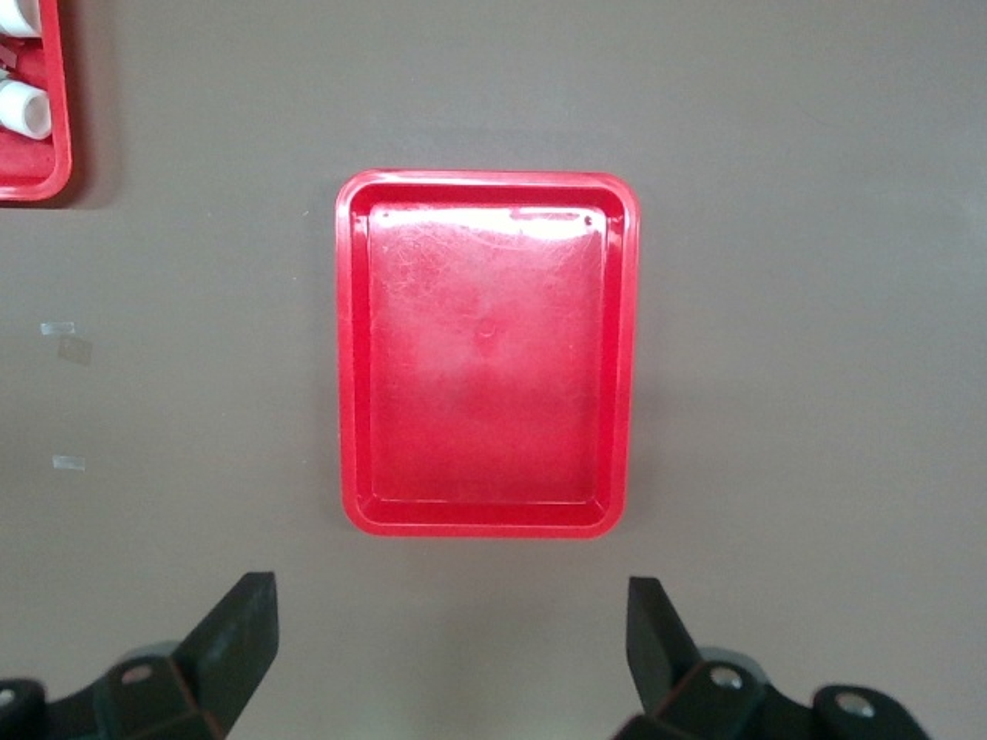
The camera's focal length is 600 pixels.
Euclidean distance, fingertips → the tray located at <488, 284> (cm)? Leave out the unit. -> 41.1
